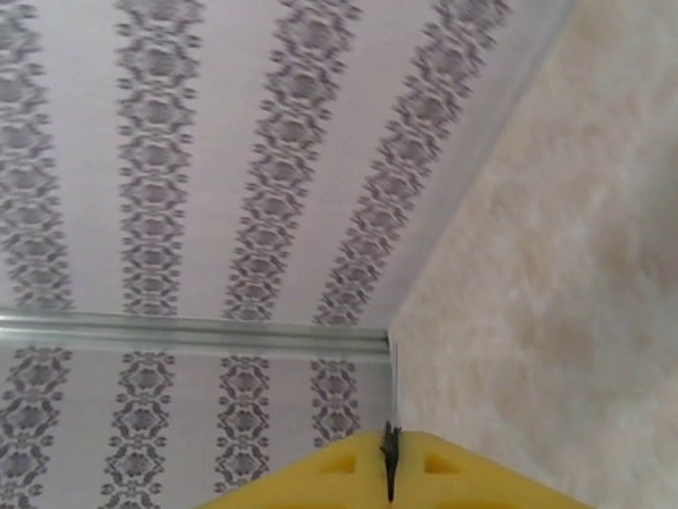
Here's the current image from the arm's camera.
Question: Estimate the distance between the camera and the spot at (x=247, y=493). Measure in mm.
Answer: 74mm

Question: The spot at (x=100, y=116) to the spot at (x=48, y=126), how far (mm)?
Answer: 54mm

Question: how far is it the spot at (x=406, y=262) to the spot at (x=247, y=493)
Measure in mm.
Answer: 765mm

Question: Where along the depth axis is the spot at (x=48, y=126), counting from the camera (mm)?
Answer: 637mm

